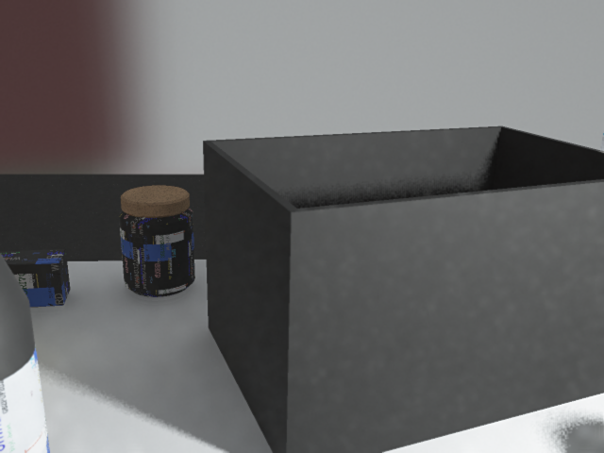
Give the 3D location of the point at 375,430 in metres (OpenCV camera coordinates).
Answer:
(0.046, 0.130, 0.380)

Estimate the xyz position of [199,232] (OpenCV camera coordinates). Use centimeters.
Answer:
(-60.9, 3.6, 356.2)

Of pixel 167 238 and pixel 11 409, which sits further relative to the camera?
pixel 167 238

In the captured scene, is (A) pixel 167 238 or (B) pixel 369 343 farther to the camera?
(A) pixel 167 238

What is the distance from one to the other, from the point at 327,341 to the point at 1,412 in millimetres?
168

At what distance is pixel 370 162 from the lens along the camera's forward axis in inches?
21.36

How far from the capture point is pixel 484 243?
1.198 feet

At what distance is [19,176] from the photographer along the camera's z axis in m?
4.692

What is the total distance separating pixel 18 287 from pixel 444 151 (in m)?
0.411

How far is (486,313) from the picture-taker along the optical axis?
38.5cm

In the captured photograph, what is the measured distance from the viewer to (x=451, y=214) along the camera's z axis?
0.349m

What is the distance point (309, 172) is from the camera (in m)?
0.522

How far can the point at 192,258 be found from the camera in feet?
2.001

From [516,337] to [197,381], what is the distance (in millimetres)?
235

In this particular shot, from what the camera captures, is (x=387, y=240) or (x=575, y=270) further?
(x=575, y=270)

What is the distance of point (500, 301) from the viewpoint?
0.386m

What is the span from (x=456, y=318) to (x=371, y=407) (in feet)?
0.252
